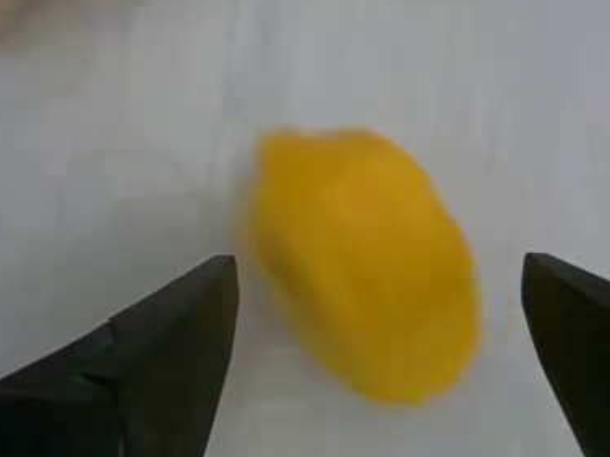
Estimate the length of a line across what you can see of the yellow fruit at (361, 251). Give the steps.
Real size ~ 6.4 cm
Opposite edges: (303, 134), (433, 395)
Size in pixels = sqrt((433 - 303)**2 + (395 - 134)**2) = 292 px
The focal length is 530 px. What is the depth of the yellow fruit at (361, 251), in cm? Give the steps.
Distance = focal length * real size / size in pixels = 530 * 6.4 / 292 = 11.6 cm
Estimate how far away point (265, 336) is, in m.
0.137
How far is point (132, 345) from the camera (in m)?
0.065
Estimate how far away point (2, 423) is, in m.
0.039
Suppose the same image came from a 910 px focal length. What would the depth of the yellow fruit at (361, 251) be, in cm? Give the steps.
Distance = focal length * real size / size in pixels = 910 * 6.4 / 292 = 19.9 cm
